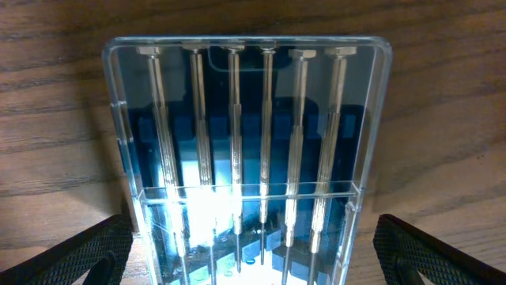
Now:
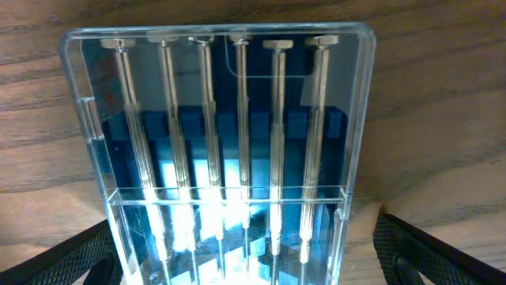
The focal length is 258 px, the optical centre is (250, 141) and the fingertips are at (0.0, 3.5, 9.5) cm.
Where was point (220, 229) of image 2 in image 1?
[239, 224]
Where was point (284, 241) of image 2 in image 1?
[296, 233]
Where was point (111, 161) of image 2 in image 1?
[138, 163]
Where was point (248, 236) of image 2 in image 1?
[265, 230]
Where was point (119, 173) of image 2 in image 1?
[143, 174]
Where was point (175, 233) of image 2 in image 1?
[190, 231]
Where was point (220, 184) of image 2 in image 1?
[241, 181]
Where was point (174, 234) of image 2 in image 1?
[189, 231]
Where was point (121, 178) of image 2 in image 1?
[143, 179]
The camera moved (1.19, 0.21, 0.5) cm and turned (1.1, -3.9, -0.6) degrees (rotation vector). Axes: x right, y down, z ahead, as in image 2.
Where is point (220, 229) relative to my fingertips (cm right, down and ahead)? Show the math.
Match in image 1: (239, 224)
Lens distortion: small
With the camera's turn undone = (239, 224) rotated by (-1.1, 3.9, 0.6) degrees = (256, 229)
Parallax in x = 256 - 220 = 36 px
Pixels from centre = 256 - 250 = 6 px
Depth = (focal length * move right - pixels from centre * move ahead) / parallax = (258 * 1.19 - 6 * 0.5) / 36 = (307.02 - 3) / 36 = 304.02 / 36 = 8.4 cm
Right of the camera = (x - centre x) * depth / focal length = (220 - 250) * 8.4 / 258 = -1.0 cm
Down from the camera = (y - centre y) * depth / focal length = (229 - 141) * 8.4 / 258 = 2.9 cm
Offset = (right, down, depth) - fingertips = (-1.0, 2.9, 8.4) - (0.0, 3.5, 9.5) = (-1.0, -0.6, -1.1) cm
Would the fingertips close on that exact spot? yes
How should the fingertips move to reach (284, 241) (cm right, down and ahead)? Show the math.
Match in image 1: (296, 233)
Lens distortion: small
With the camera's turn undone = (296, 233) rotated by (-1.1, 3.9, 0.6) degrees = (314, 241)
Parallax in x = 314 - 284 = 30 px
Pixels from centre = 314 - 250 = 64 px
Depth = (focal length * move right - pixels from centre * move ahead) / parallax = (258 * 1.19 - 64 * 0.5) / 30 = (307.02 - 32) / 30 = 275.02 / 30 = 9.2 cm
Right of the camera = (x - centre x) * depth / focal length = (284 - 250) * 9.2 / 258 = 1.2 cm
Down from the camera = (y - centre y) * depth / focal length = (241 - 141) * 9.2 / 258 = 3.6 cm
Offset = (right, down, depth) - fingertips = (1.2, 3.6, 9.2) - (0.0, 3.5, 9.5) = (1.2, 0.1, -0.3) cm
Would the fingertips close on that exact spot? yes
